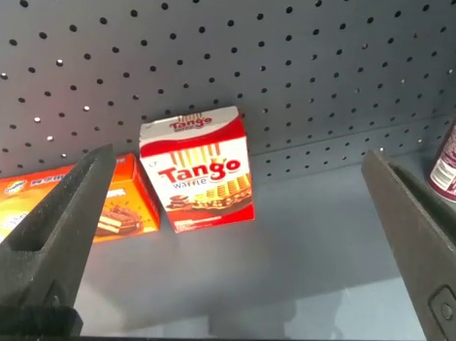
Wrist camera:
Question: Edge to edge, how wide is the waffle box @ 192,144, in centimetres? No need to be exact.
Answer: roughly 10 centimetres

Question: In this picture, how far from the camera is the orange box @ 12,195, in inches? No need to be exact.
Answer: That's 13 inches.

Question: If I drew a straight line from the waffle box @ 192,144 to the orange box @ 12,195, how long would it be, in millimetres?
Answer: My estimate is 200 millimetres.

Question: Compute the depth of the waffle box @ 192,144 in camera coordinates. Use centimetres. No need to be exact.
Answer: Maybe 29 centimetres.

